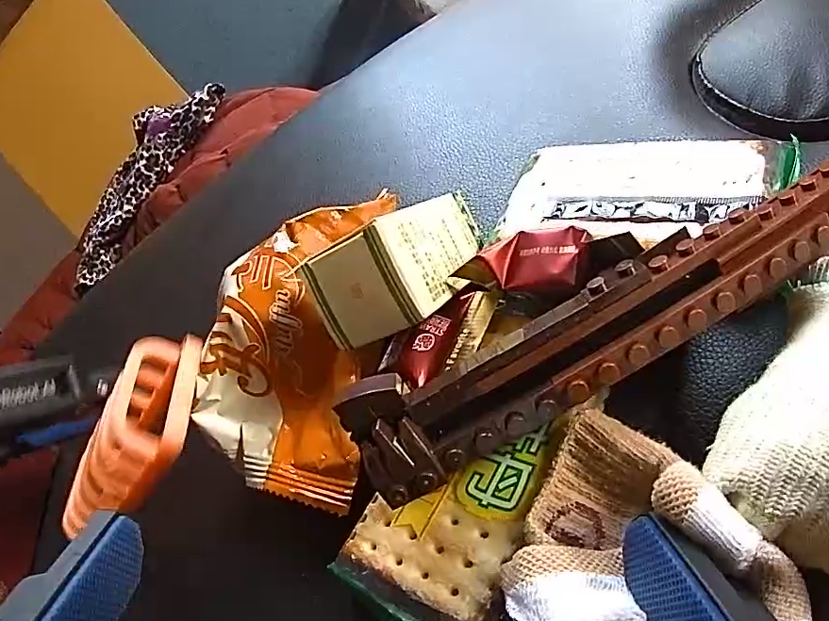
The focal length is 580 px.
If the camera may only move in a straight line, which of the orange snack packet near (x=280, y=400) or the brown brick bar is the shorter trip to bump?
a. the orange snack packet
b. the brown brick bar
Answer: b.
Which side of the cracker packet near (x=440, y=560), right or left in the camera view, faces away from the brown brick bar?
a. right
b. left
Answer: b.
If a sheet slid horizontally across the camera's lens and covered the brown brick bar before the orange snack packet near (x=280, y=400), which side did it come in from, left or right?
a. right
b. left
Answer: a.
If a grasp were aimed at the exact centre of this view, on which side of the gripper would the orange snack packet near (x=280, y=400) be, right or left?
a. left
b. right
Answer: a.
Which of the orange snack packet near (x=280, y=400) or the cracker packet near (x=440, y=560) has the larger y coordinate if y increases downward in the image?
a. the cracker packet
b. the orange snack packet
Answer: a.
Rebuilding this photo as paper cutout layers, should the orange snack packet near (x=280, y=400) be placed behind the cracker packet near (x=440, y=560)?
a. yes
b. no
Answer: a.
